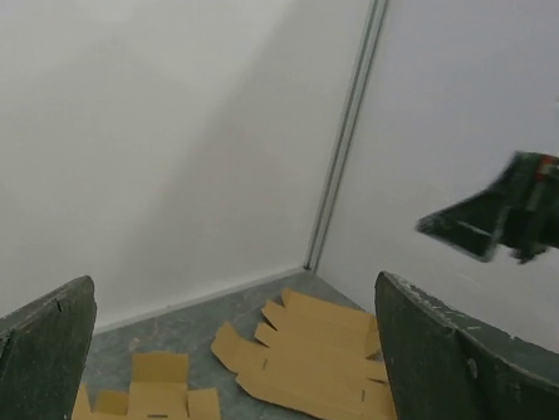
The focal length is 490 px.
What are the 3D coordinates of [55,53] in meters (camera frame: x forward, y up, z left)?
(0.639, 0.209, 0.298)

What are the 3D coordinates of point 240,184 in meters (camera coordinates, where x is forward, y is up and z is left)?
(0.977, 0.051, 0.078)

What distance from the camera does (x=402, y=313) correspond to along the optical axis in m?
0.13

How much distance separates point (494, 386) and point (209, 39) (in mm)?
787

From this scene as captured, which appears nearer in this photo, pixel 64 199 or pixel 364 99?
pixel 64 199

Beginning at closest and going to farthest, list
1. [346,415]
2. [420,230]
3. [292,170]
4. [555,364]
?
[555,364] → [420,230] → [346,415] → [292,170]

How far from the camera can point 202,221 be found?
946 mm

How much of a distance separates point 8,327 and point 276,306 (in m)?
0.93

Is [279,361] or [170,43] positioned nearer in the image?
[170,43]

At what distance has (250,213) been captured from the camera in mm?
1028

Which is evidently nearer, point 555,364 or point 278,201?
point 555,364

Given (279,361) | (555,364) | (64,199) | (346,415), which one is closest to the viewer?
(555,364)

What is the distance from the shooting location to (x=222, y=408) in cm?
75.3

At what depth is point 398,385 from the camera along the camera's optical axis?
0.13 m

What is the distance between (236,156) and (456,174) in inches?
16.17

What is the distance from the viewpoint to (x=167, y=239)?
905 mm

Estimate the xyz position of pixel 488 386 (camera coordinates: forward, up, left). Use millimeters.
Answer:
(84, -30, -35)

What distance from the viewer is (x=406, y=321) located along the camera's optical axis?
124mm

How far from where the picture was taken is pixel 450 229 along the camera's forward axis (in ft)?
1.56

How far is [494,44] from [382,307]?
846 millimetres

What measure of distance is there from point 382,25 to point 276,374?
27.79 inches

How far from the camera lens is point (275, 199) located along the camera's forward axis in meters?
1.06

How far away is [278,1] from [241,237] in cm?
46.1
